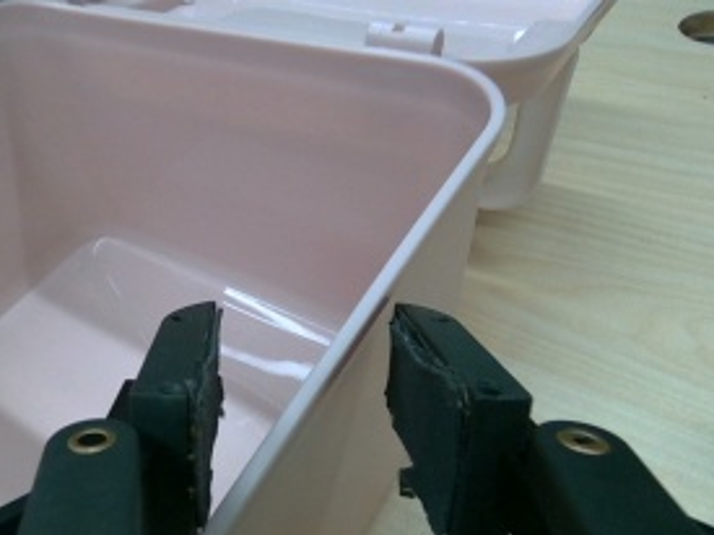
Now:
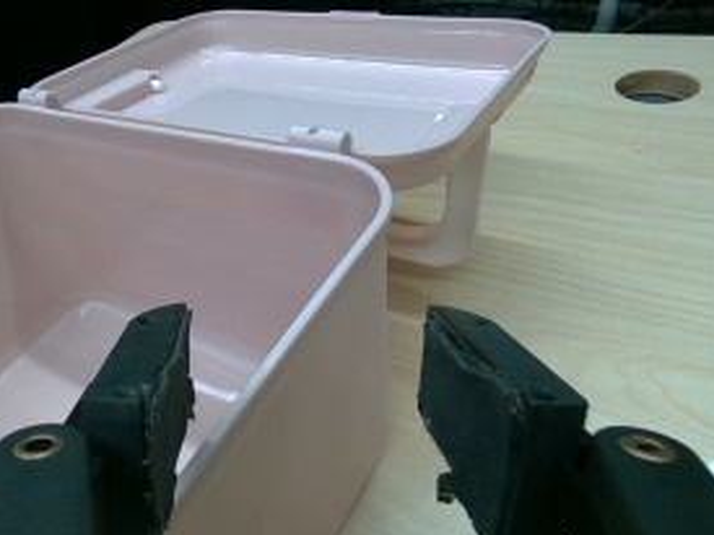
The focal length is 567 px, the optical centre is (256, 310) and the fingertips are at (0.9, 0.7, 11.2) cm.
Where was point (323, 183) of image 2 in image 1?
[415, 93]
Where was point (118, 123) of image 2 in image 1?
[156, 21]
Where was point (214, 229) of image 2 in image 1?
[264, 154]
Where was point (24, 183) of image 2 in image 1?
[38, 95]
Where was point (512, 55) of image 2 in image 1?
out of view
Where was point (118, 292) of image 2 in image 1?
[136, 227]
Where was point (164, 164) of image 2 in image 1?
[211, 72]
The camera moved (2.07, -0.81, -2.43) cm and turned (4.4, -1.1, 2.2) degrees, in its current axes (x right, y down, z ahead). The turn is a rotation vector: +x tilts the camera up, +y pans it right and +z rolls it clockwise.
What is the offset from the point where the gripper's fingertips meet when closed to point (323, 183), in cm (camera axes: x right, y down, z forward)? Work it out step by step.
Same point in image 1: (415, 93)
Lens distortion: small
Corrected for the turn = (415, 93) rotated by (-4.4, 1.1, -2.2) degrees = (415, 135)
Parallax in x = 415 − 323 = 92 px
Pixels from centre = 415 − 256 = 159 px
Depth = (focal length × move right − pixels from centre × move ahead) / parallax = (567 × 2.07 − 159 × (-2.43)) / 92 = (1173.69 − (-386.37)) / 92 = 1560.06 / 92 = 17.0 cm
Right of the camera = (x − centre x) × depth / focal length = (323 − 256) × 17.0 / 567 = 2.0 cm
Down from the camera = (y − centre y) × depth / focal length = (183 − 310) × 17.0 / 567 = -3.8 cm
From the fingertips = (right, down, depth) − fingertips = (2.0, -3.8, 17.0) − (0.9, 0.7, 11.2) = (1.1, -4.5, 5.8) cm
Would closing now pinch that exact spot? no
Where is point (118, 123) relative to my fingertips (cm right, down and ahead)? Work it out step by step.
Same point in image 1: (156, 21)
Lens distortion: small
Corrected for the turn = (156, 21) rotated by (-4.4, 1.1, -2.2) degrees = (161, 78)
Parallax in y = 78 − 123 = -45 px
Pixels from centre = 78 − 310 = -232 px
Depth = (focal length × move down − pixels from centre × move ahead) / parallax = (567 × (-0.81) − (-232) × (-2.43)) / (-45) = (-459.27 − 563.76) / (-45) = -1023.03 / (-45) = 22.7 cm
Right of the camera = (x − centre x) × depth / focal length = (118 − 256) × 22.7 / 567 = -5.5 cm
Down from the camera = (y − centre y) × depth / focal length = (123 − 310) × 22.7 / 567 = -7.5 cm
From the fingertips = (right, down, depth) − fingertips = (-5.5, -7.5, 22.7) − (0.9, 0.7, 11.2) = (-6.4, -8.2, 11.5) cm
Would closing now pinch that exact spot? no
